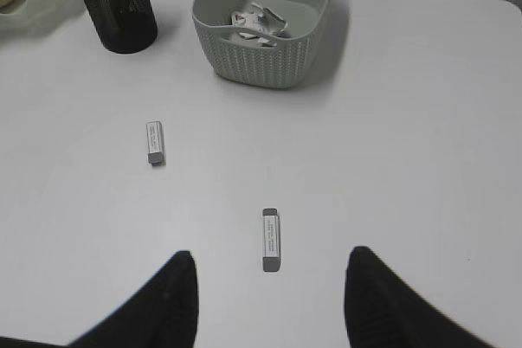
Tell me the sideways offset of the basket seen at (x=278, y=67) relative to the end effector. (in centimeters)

Best guess: 1.2 cm to the right.

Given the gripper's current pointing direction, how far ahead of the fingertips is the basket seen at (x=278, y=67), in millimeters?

About 405 mm, forward only.

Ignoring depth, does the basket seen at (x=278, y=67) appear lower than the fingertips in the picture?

No.

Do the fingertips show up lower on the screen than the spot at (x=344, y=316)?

No.

